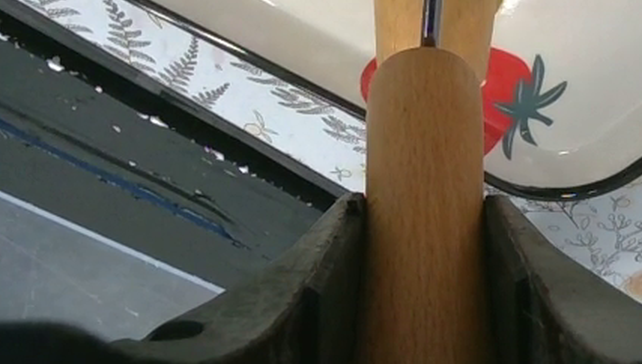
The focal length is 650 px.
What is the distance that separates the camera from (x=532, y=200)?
0.30 m

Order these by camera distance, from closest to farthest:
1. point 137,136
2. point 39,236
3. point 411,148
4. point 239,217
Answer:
1. point 411,148
2. point 137,136
3. point 239,217
4. point 39,236

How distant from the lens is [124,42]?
11.56 inches

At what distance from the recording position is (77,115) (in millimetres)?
336

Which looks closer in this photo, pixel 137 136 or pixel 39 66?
pixel 39 66

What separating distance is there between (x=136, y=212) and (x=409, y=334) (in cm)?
30.5

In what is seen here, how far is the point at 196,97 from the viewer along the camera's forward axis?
314 mm

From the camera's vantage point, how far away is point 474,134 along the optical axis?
0.463 ft

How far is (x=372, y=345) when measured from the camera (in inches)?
4.58

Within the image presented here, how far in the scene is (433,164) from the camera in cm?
13.2

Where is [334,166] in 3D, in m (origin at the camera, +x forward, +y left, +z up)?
(0.337, -0.008, 0.008)

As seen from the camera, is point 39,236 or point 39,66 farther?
point 39,236

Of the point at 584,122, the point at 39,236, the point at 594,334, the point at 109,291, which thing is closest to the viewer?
the point at 594,334

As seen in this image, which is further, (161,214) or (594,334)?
(161,214)

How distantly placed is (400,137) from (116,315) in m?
0.41

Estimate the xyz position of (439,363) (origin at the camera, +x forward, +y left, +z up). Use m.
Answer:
(0.111, -0.020, -0.030)

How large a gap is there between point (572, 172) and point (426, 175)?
19.0 centimetres

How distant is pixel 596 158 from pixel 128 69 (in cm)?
21.7

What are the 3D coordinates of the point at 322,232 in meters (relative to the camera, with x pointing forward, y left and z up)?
(0.116, -0.001, -0.009)

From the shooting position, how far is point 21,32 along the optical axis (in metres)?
0.30

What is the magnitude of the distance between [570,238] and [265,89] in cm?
18.7

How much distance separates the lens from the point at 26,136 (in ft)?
1.16

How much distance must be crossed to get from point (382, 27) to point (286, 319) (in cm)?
13.7
